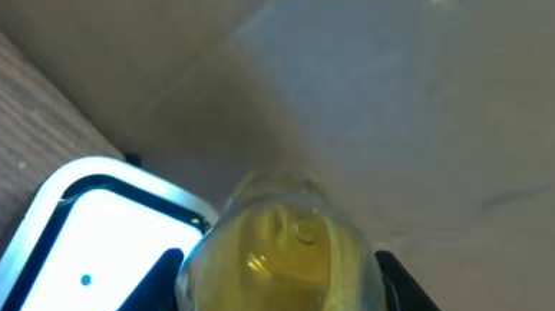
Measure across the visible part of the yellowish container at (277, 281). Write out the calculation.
Physical span ≈ 3.6 cm
Opposite edges: (181, 268), (379, 268)
Span in pixels = 379 - 181 = 198 px
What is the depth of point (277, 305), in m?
0.070
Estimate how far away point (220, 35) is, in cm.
23.5
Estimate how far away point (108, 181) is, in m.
0.192
